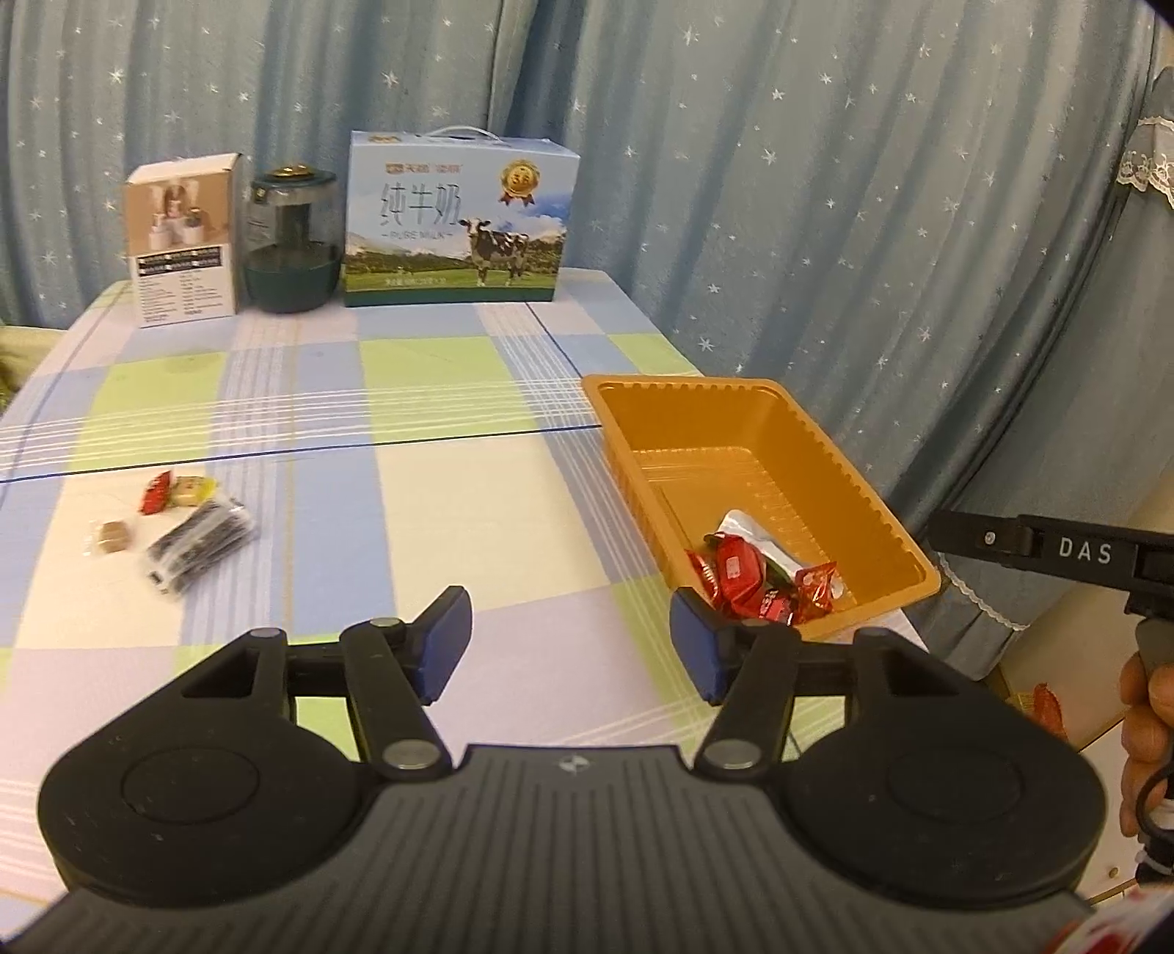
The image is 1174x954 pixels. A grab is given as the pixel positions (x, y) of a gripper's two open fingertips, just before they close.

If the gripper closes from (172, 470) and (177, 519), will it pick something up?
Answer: Yes

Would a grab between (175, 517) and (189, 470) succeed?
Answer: Yes

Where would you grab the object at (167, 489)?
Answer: [[175, 514], [176, 473]]

